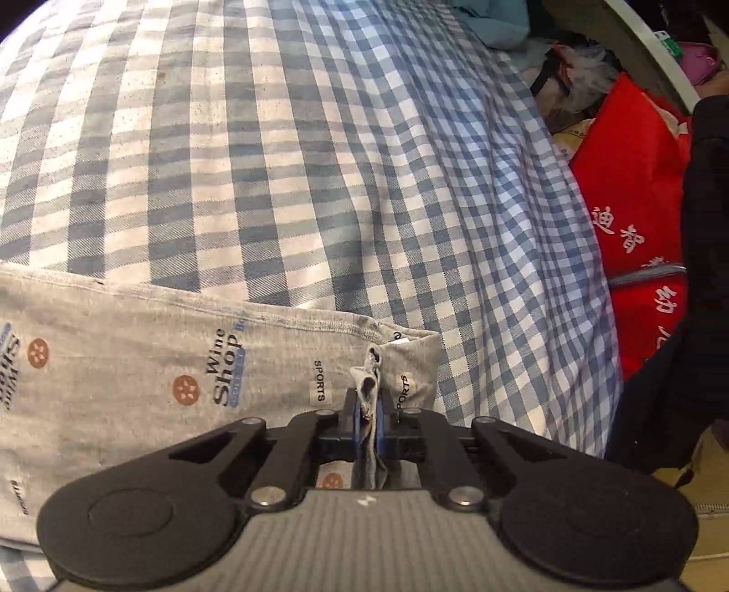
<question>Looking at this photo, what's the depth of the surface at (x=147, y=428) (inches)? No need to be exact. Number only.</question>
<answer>6</answer>
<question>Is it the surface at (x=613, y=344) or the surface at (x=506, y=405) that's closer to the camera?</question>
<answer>surface at (x=506, y=405)</answer>
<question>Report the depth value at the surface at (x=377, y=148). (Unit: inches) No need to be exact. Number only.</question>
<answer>12</answer>
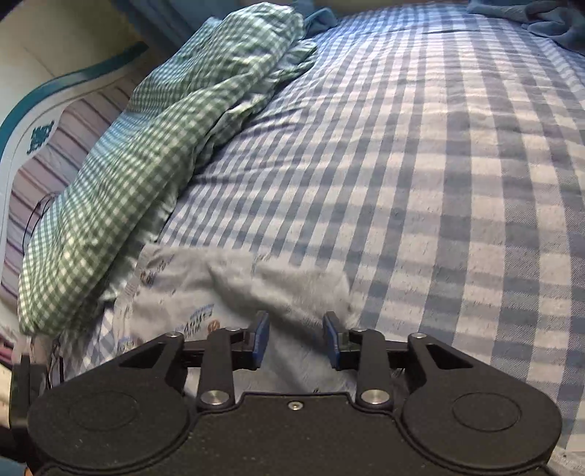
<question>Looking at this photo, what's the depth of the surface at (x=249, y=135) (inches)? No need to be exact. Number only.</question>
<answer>18</answer>
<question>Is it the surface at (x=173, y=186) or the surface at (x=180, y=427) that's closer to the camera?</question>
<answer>surface at (x=180, y=427)</answer>
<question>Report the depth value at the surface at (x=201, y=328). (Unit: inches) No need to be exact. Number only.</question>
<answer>10</answer>
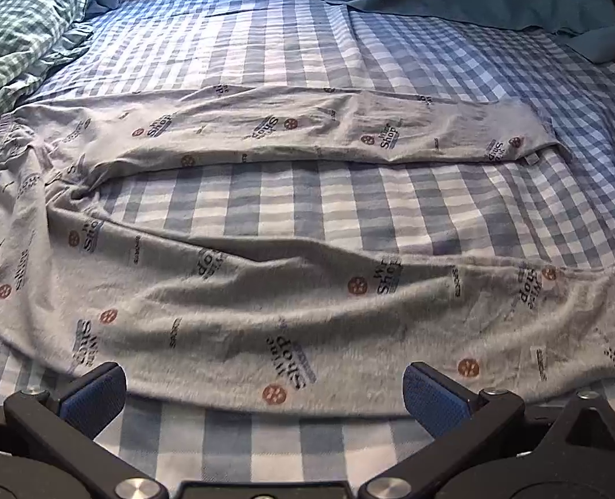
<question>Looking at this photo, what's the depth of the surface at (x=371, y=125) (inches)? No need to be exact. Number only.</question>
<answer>20</answer>
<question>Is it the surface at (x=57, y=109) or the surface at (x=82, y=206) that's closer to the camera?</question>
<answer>surface at (x=82, y=206)</answer>
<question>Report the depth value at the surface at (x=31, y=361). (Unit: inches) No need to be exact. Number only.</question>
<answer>12</answer>
